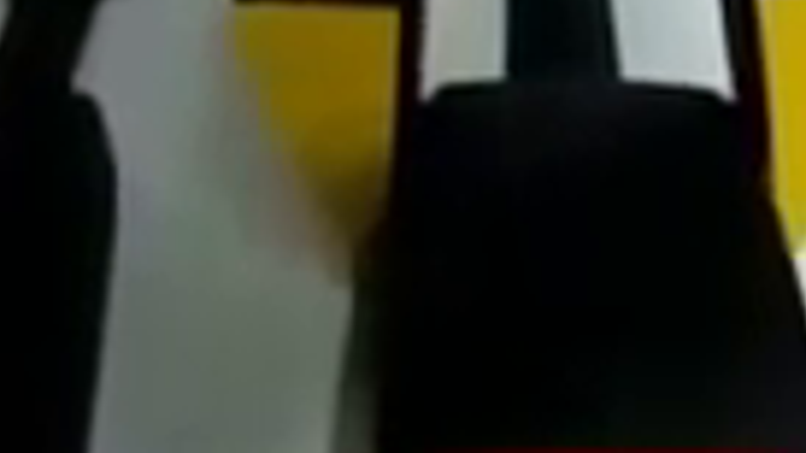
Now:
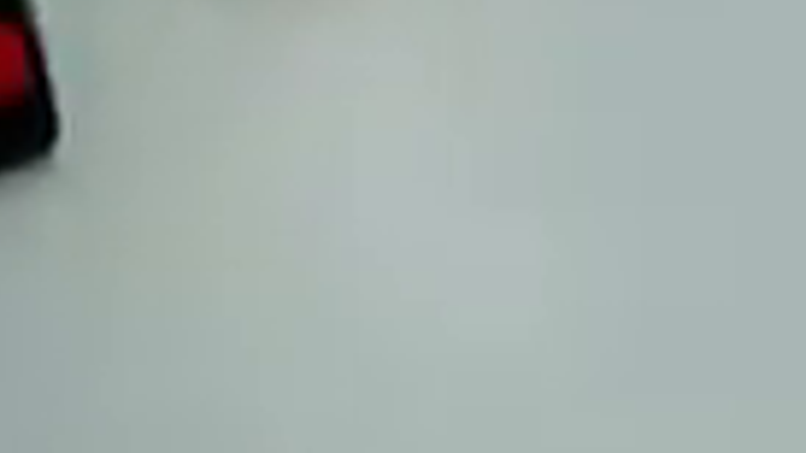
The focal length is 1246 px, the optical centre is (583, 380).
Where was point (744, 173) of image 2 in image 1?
out of view
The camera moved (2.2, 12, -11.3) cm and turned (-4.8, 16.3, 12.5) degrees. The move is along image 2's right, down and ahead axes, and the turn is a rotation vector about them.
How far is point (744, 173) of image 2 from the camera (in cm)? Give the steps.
In image 1: out of view, so can't triangulate
Depth ≈ 24.2 cm
